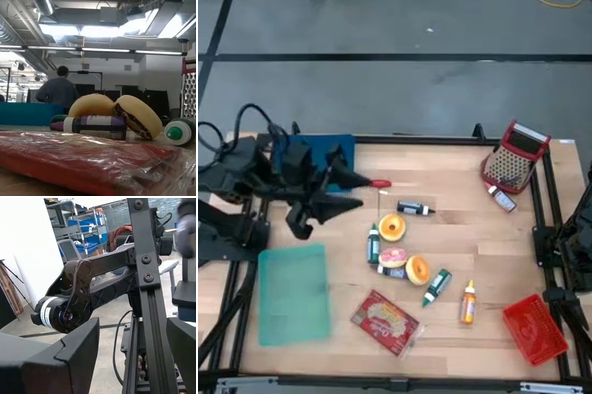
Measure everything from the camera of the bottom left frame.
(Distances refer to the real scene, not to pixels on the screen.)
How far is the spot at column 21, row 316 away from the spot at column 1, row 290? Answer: Just about 0.56 m.
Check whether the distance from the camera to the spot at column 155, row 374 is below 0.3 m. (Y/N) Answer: Y
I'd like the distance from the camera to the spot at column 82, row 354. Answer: Depth: 0.07 m.
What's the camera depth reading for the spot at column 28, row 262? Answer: Approximately 2.94 m.
